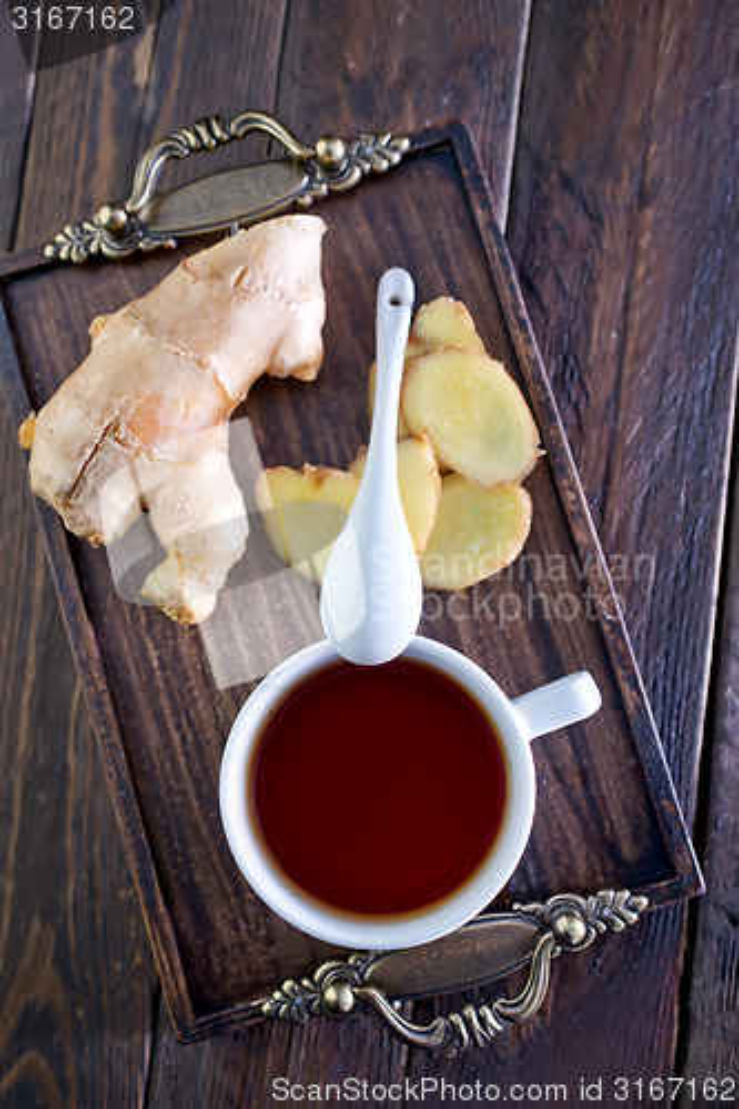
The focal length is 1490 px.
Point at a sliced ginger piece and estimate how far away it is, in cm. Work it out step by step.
Position in the image: (433, 338)
Edges: (371, 415), (464, 304)
Apparent span = sqrt((464 - 371)**2 + (415 - 304)**2) = 145 px
Actual span ~ 4.8 cm
Depth = focal length * actual span / apparent span = 1490 * 4.8 / 145 = 49.3 cm
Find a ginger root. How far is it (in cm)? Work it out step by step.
Position in the image: (180, 402)
Edges: (105, 544), (287, 216)
Apparent span = sqrt((287 - 105)**2 + (544 - 216)**2) = 375 px
Actual span ~ 11.9 cm
Depth = focal length * actual span / apparent span = 1490 * 11.9 / 375 = 47.3 cm
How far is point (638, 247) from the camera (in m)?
0.530
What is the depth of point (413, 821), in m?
0.443
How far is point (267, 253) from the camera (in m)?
0.473
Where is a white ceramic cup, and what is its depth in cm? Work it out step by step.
Position in the image: (504, 846)
Edges: (238, 863), (598, 708)
Apparent span = sqrt((598 - 238)**2 + (863 - 708)**2) = 392 px
Actual span ~ 11.4 cm
Depth = focal length * actual span / apparent span = 1490 * 11.4 / 392 = 43.3 cm
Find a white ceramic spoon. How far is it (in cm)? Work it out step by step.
Position in the image: (378, 517)
Edges: (365, 664), (396, 269)
Apparent span = sqrt((396 - 365)**2 + (664 - 269)**2) = 396 px
Actual span ~ 11.0 cm
Depth = focal length * actual span / apparent span = 1490 * 11.0 / 396 = 41.4 cm
